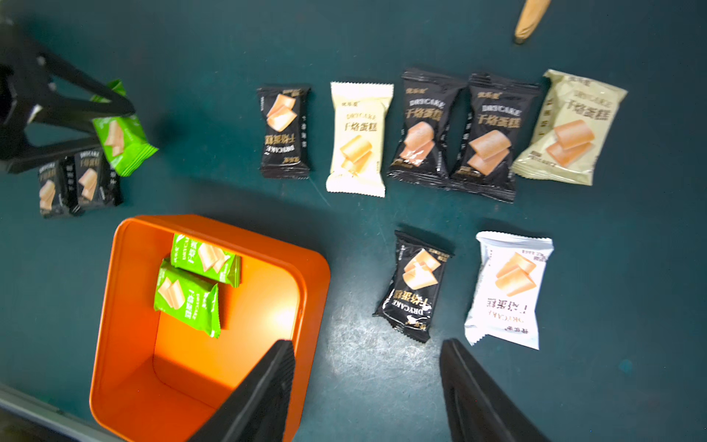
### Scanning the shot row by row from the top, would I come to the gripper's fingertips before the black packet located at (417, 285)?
No.

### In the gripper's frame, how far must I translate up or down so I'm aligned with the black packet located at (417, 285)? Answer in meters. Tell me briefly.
It's 0.054 m down in the gripper's frame.

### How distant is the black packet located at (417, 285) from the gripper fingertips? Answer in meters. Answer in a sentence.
From the fingertips, the distance to the black packet located at (417, 285) comes to 0.128 m.

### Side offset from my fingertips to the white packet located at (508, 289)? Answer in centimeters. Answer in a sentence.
Seen from the wrist camera, the white packet located at (508, 289) is offset from the fingertips by 12.2 cm to the right.

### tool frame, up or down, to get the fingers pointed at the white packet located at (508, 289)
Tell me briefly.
It's down.

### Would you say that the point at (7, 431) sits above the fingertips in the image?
No.

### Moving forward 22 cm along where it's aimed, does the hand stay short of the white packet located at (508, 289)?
no

